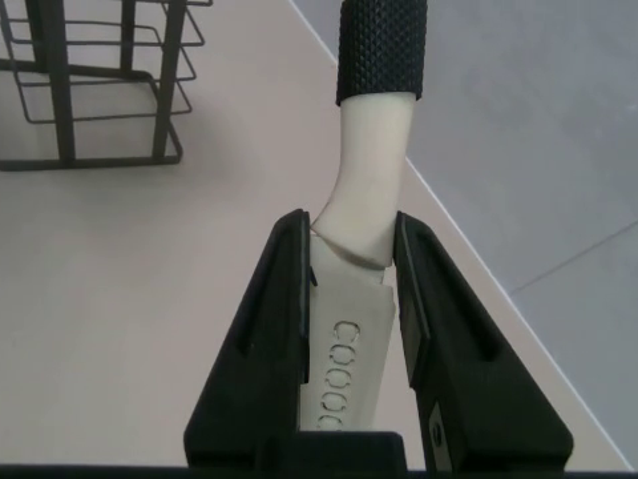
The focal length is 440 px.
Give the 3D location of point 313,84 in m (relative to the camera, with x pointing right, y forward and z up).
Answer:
(-0.009, 0.618, 0.221)

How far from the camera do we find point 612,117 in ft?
1.301

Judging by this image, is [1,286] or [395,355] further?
[395,355]

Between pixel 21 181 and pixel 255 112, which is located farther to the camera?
pixel 255 112

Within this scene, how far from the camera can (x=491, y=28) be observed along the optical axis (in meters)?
0.458

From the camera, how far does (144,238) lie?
367mm

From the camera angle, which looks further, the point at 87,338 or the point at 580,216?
the point at 580,216

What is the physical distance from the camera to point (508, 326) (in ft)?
1.632

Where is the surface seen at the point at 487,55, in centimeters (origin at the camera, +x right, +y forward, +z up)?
(18.3, 46.8, 20.0)

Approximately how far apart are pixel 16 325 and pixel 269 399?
298 mm

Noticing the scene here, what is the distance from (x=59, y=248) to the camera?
0.332m

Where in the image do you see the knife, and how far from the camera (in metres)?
(370, 173), 0.109 metres

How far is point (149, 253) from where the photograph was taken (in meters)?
0.362

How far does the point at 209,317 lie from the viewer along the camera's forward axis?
0.354 metres

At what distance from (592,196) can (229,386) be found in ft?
1.497

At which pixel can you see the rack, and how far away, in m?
[95,80], 0.438 m

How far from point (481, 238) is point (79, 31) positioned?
0.516 m

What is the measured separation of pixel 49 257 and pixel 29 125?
0.135m

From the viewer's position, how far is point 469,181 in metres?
0.520
